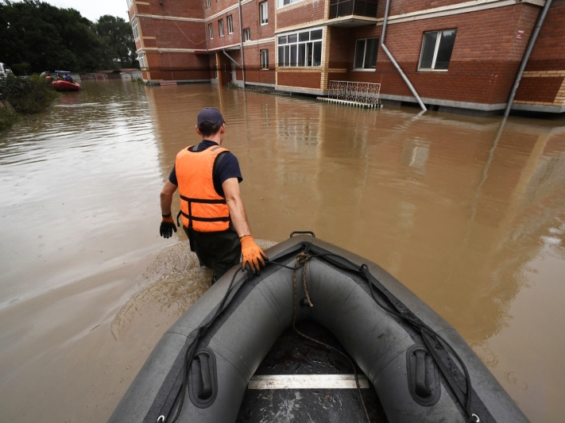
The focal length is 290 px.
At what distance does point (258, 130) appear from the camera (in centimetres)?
872

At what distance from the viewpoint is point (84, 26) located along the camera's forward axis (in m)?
50.6

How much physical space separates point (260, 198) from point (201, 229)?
225 centimetres

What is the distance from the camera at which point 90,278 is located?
2934mm

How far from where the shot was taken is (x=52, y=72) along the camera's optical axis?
135 ft

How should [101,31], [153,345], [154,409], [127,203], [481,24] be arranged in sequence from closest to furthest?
[154,409]
[153,345]
[127,203]
[481,24]
[101,31]

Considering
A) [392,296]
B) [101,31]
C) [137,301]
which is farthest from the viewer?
[101,31]

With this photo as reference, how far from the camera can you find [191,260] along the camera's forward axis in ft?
10.5

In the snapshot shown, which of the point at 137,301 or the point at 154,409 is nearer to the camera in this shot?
the point at 154,409

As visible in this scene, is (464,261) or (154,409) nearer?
(154,409)

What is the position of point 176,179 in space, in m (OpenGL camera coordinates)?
(-0.86, 0.26, -2.37)

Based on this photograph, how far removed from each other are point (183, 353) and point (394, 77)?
13.8m

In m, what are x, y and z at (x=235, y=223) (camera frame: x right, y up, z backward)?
(-0.33, -0.08, -2.03)

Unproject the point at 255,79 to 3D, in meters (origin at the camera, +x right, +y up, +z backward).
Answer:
(-1.99, 9.87, -21.73)

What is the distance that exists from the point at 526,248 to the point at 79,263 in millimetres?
4954

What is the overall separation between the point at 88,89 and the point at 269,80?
19.1 metres

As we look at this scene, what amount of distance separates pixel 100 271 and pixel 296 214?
2.36m

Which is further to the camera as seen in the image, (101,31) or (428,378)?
(101,31)

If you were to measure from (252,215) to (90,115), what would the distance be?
12.0m

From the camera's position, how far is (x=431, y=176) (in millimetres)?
5077

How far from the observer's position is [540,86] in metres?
9.36

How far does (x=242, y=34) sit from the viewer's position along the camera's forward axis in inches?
868

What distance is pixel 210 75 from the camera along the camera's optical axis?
31.7m
